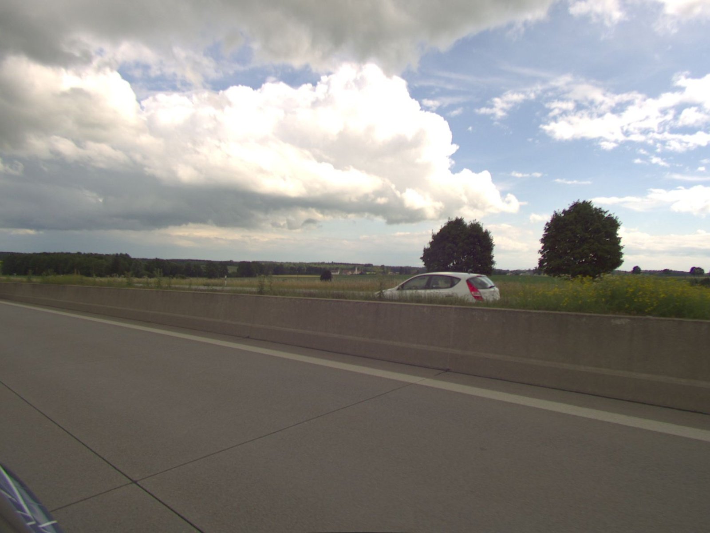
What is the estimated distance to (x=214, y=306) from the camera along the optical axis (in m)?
10.7

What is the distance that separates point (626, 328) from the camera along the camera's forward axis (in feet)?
16.3

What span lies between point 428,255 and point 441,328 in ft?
115

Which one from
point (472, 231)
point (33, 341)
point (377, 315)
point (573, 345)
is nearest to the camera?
point (573, 345)

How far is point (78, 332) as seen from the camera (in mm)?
11369

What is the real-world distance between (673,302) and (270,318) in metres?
6.89

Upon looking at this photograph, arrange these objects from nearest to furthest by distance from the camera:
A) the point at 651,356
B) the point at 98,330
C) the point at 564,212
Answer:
the point at 651,356 < the point at 98,330 < the point at 564,212

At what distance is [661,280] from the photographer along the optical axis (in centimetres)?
531

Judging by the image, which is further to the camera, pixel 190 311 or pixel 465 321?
pixel 190 311

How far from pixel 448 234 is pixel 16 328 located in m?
34.4

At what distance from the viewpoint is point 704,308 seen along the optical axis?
16.1ft

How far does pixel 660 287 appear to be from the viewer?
202 inches

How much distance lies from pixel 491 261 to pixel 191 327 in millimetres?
34283

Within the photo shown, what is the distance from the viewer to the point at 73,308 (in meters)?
17.4

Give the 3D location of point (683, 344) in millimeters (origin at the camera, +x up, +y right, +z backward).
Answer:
(-794, 3445, -4581)

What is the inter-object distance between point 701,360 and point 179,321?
10.9 m

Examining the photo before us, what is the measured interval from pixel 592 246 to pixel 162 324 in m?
31.3

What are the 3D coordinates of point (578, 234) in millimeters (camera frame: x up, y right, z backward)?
(2339, 16961, -33241)

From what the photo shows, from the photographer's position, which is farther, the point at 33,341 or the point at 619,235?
the point at 619,235

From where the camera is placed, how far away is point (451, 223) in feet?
140

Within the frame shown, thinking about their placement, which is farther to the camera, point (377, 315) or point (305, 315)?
point (305, 315)

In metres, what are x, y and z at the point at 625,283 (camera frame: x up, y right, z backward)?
(-0.21, 3.56, -5.77)

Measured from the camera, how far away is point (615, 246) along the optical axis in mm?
33079
